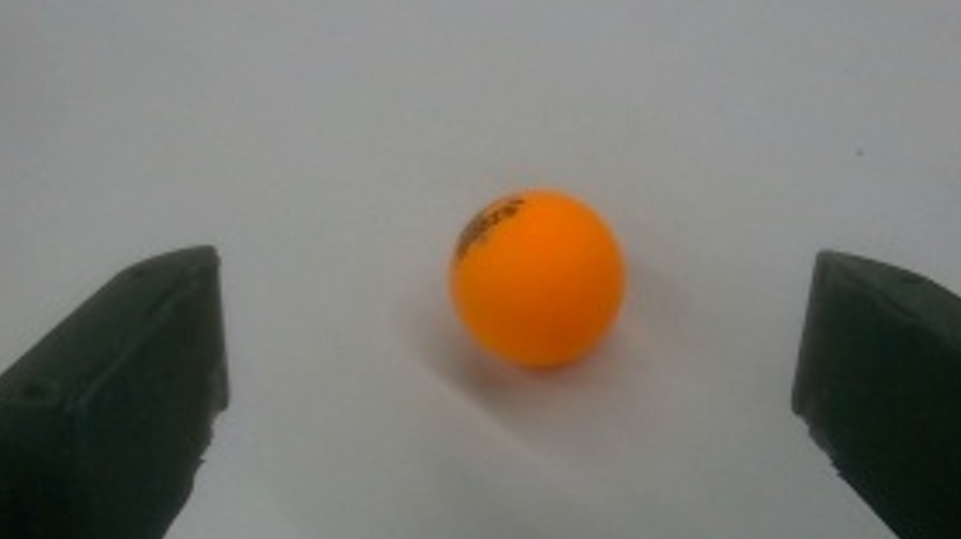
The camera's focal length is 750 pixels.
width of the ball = 3.8 centimeters
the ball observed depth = 16.1 centimeters
